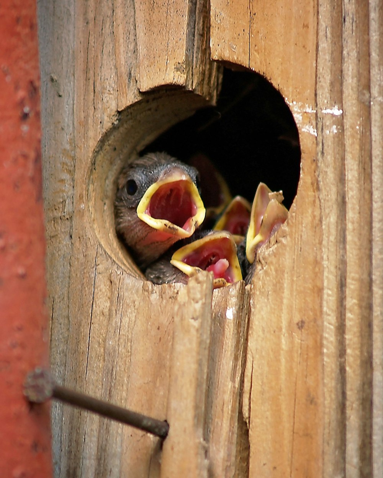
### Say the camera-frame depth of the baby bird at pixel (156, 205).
Roughly 8.0 inches

